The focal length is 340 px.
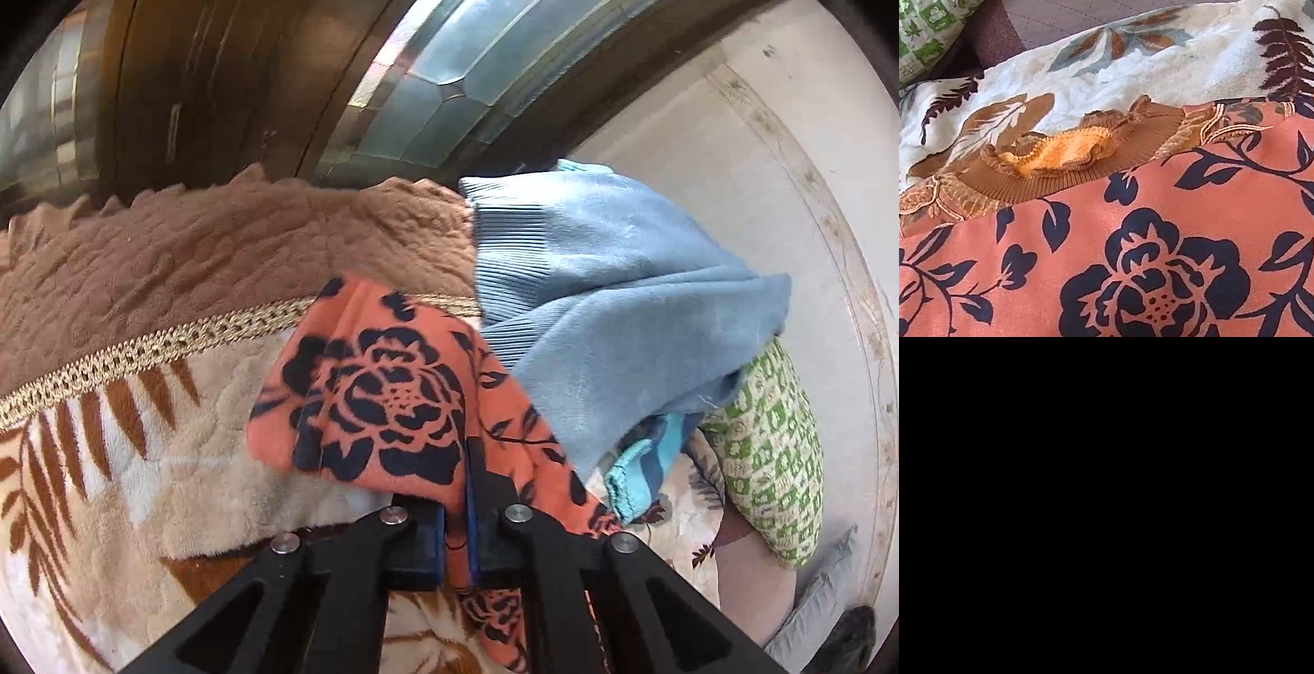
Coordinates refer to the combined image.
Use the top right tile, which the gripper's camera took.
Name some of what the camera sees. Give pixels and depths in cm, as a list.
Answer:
- leaf-patterned blanket [1196,31]: 31.4 cm
- orange flowered garment [1196,267]: 12.4 cm

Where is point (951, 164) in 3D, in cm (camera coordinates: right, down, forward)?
(-13.9, -1.0, 28.6)

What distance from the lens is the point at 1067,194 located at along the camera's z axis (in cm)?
18.2

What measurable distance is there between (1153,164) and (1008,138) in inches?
6.23

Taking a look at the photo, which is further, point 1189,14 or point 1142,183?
point 1189,14

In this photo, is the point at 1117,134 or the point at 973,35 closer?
the point at 1117,134

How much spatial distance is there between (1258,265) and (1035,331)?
9.5 centimetres

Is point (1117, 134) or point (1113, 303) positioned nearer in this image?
point (1113, 303)

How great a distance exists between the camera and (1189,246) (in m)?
0.13

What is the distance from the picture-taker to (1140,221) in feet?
0.49

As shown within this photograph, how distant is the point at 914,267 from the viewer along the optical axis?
178 mm

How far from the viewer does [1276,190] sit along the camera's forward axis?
0.13 metres

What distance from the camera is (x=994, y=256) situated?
0.554ft

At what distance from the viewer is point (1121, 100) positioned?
25.4cm

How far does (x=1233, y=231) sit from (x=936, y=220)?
7.30 inches

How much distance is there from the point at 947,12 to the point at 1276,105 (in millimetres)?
392

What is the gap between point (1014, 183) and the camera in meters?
0.21

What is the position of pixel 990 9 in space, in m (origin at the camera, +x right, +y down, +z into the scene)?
(-0.157, -0.237, 0.424)
